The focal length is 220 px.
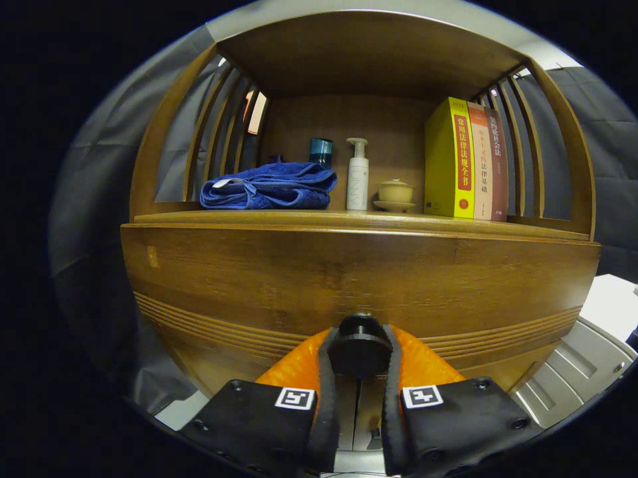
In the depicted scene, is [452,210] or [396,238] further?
[452,210]

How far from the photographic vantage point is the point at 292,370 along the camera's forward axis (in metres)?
0.095

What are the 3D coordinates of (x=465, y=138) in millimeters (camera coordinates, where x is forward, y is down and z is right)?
(295, -223, 257)

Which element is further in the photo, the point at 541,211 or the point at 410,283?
the point at 541,211

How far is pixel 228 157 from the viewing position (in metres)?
0.414

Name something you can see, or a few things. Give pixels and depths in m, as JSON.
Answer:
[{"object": "black drawer knob", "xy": [360, 346], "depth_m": 0.109}]

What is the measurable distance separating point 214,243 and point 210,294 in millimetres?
54

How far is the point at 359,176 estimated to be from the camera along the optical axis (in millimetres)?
486

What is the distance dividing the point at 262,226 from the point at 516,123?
490 mm

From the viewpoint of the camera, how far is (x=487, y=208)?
30.0cm

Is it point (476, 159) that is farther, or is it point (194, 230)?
point (476, 159)

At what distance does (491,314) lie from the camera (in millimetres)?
136

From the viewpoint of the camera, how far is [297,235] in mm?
155

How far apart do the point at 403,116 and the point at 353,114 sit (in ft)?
0.463

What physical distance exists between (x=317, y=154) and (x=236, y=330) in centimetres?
44.8

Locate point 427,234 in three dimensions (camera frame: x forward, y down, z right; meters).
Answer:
(0.141, -0.005, 0.076)

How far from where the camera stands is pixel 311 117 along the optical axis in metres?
0.530

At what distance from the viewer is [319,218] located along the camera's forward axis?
153 millimetres
